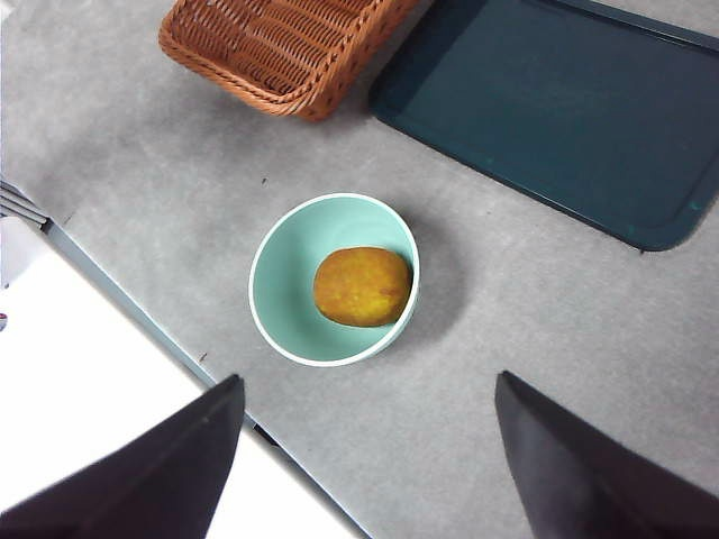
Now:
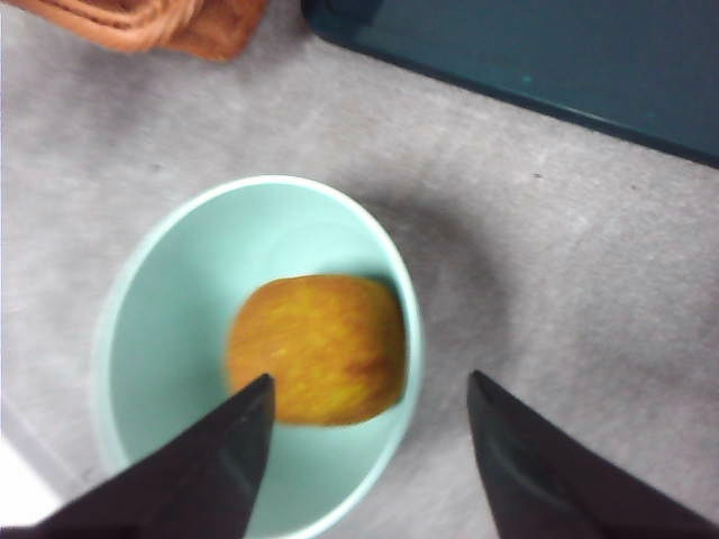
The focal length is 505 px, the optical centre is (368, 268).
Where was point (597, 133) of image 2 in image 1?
[522, 194]
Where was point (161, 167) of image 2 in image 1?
[267, 180]
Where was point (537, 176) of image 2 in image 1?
[488, 213]
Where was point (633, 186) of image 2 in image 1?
[536, 224]
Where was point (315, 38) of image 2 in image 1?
[373, 118]
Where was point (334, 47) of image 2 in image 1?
[384, 125]
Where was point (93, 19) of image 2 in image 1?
[252, 92]
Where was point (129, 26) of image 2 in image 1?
[276, 101]
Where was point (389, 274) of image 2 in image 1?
[405, 253]
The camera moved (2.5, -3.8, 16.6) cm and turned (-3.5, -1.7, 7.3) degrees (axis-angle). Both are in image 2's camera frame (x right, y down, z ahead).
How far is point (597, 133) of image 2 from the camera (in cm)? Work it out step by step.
In image 1: (522, 194)
Lens distortion: small
Without the rotation = (522, 194) rotated by (3.5, 1.7, -7.3) degrees = (528, 141)
Shift in x = 528 - 597 = -69 px
Pixels from centre = 528 - 368 = 160 px
Depth = (focal length × move right - pixels from centre × move ahead) / shift = (505 × 2.5 - 160 × 16.6) / (-69) = (1262.5 - 2656) / (-69) = -1393.5 / (-69) = 20.2 cm
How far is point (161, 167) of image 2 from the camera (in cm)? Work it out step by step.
In image 1: (267, 180)
Lens distortion: small
Without the rotation = (267, 180) rotated by (3.5, 1.7, -7.3) degrees = (269, 161)
Shift in x = 269 - 161 = 108 px
Pixels from centre = 269 - 368 = -99 px
Depth = (focal length × move right - pixels from centre × move ahead) / shift = (505 × 2.5 - (-99) × 16.6) / 108 = (1262.5 - (-1643.4)) / 108 = 2905.9 / 108 = 26.9 cm
